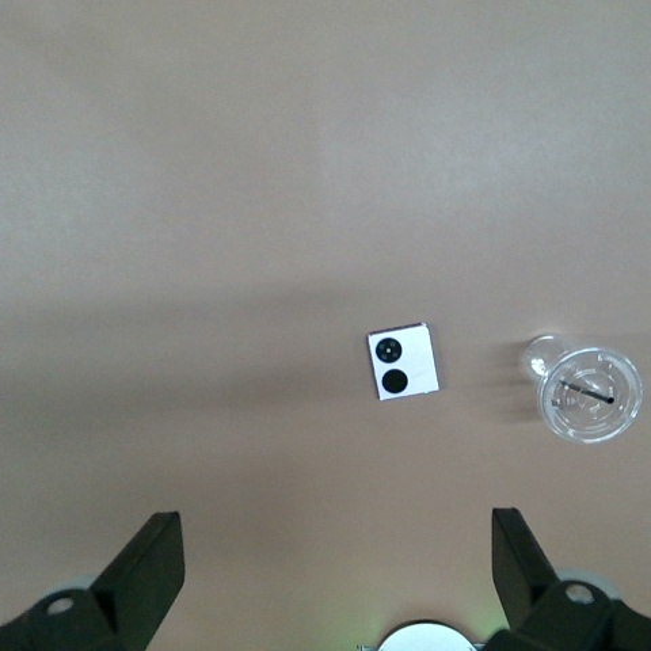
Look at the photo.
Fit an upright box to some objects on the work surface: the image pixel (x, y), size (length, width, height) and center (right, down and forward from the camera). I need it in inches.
- clear glass cup: [586, 393]; [3.8, 3.7, 6.5]; [10.4, 2.3, 21.4] in

